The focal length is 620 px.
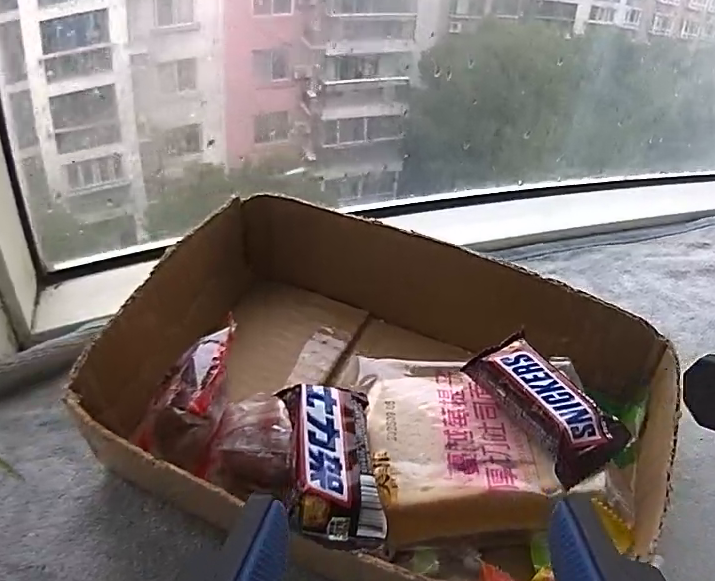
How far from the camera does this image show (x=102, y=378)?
274mm

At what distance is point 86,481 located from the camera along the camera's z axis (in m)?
0.28

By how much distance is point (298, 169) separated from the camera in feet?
1.31

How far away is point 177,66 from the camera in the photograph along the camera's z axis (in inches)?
12.95

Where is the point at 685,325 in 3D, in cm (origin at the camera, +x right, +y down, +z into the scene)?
(23.5, 2.2, 39.6)

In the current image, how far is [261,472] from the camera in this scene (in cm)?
25.1

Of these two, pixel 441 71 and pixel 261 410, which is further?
pixel 441 71

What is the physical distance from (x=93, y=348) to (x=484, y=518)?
19.1 centimetres

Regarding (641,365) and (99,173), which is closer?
(641,365)

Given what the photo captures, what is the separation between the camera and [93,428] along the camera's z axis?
238 mm

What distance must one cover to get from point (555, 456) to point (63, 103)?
1.039 ft

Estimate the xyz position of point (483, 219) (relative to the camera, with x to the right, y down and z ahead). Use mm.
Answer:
(93, -54, 451)

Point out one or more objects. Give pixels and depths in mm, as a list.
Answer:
- red packet (192, 386): 256 mm
- wrapped bread packet (462, 476): 235 mm
- blue-and-white chocolate bar (332, 466): 217 mm
- brown cardboard box (622, 326): 295 mm

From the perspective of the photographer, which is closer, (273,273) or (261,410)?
(261,410)

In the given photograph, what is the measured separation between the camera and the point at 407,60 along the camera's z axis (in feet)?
1.24

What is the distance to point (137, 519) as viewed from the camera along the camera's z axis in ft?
0.88

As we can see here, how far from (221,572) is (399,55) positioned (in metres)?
0.35

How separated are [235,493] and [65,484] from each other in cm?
9.7
